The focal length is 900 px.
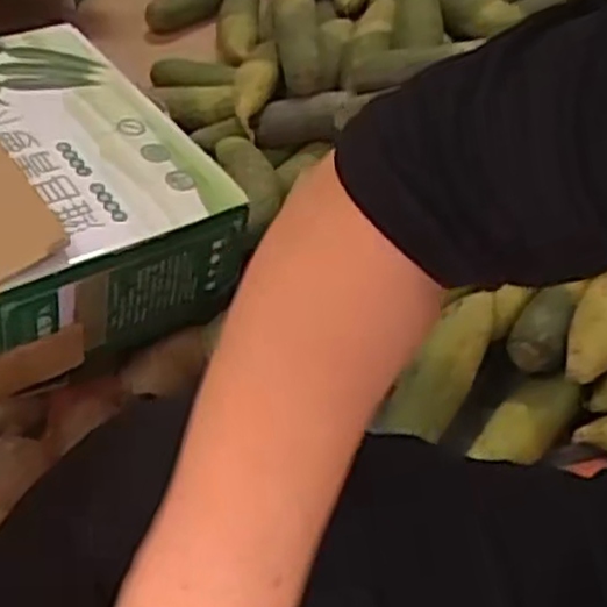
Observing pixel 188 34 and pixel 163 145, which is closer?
pixel 163 145

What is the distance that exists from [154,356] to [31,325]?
0.521 ft

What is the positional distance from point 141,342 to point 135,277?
99 millimetres

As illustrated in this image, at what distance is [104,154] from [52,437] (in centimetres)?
27.3

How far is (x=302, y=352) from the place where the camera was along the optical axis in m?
0.318

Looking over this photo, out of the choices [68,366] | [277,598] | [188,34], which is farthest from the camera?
[188,34]

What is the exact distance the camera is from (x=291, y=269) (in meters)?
0.327

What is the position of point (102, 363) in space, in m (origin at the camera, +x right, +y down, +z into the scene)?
(-0.191, 0.056, 0.838)

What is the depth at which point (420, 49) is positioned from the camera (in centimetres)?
104.0

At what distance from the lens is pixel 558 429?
876 mm

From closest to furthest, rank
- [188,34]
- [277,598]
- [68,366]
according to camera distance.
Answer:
[277,598]
[68,366]
[188,34]

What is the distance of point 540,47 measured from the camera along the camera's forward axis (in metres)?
0.302

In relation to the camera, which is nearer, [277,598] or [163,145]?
[277,598]

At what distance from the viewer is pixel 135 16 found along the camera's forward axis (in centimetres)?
138.6

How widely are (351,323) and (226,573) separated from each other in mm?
95

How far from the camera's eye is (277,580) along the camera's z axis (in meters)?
0.307

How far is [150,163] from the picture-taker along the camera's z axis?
0.819m

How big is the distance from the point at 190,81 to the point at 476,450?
583mm

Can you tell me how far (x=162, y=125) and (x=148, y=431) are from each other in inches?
20.82

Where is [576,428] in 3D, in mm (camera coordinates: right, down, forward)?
(250, 115, 869)

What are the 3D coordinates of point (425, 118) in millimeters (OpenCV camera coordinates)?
(43, -67, 326)

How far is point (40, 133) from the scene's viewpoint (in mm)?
825
